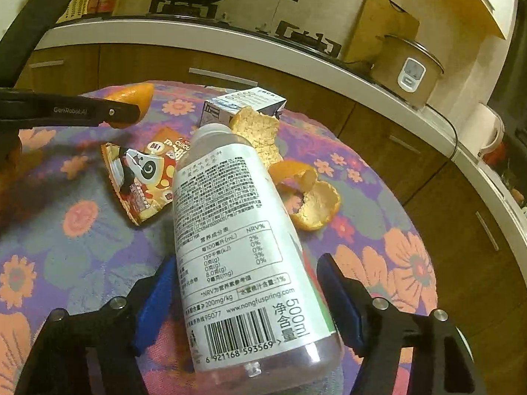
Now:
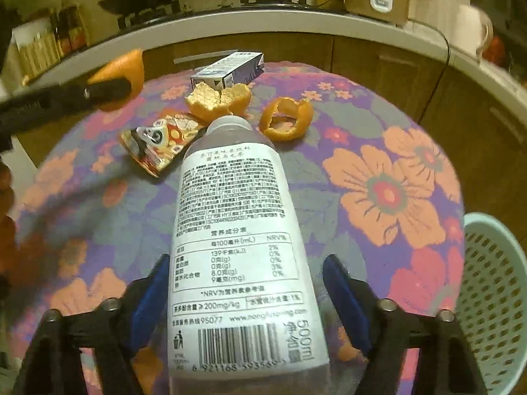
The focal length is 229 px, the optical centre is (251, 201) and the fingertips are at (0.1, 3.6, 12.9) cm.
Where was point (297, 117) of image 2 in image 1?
[305, 192]
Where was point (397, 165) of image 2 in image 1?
[391, 276]
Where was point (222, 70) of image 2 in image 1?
[241, 106]
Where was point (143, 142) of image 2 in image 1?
[131, 172]
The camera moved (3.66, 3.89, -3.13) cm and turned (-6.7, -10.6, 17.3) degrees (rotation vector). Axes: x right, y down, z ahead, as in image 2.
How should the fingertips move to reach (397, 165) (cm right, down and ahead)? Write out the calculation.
In image 1: (391, 276)
Lens distortion: too large to triangulate
Estimated depth ≈ 18.8 cm
Right of the camera ≈ 14.2 cm
Down from the camera ≈ -3.5 cm
From the fingertips = (right, down, depth) - fingertips = (14.2, -3.5, 18.8) - (0.1, 3.6, 12.9) = (14.1, -7.1, 5.9) cm
Would closing now pinch that exact spot? no
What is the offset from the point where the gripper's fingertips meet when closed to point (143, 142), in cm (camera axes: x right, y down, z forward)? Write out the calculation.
In image 1: (131, 172)
Lens distortion: too large to triangulate
Estimated depth ≈ 19.6 cm
Right of the camera ≈ -10.3 cm
Down from the camera ≈ -5.6 cm
From the fingertips = (right, down, depth) - fingertips = (-10.3, -5.6, 19.6) - (0.1, 3.6, 12.9) = (-10.4, -9.2, 6.7) cm
Would closing now pinch that exact spot? no
